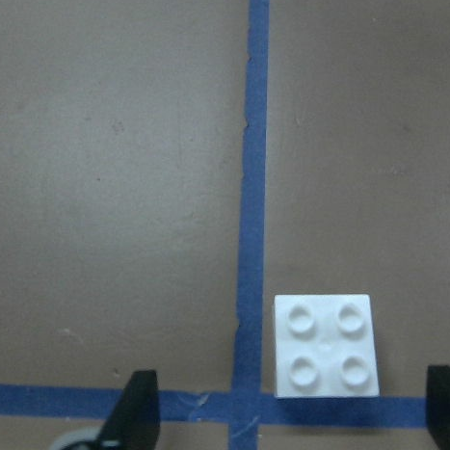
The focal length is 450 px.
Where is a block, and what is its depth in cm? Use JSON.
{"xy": [326, 357], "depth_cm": 14.2}
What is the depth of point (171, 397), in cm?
15.6
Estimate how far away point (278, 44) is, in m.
0.21
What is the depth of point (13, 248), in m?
0.17
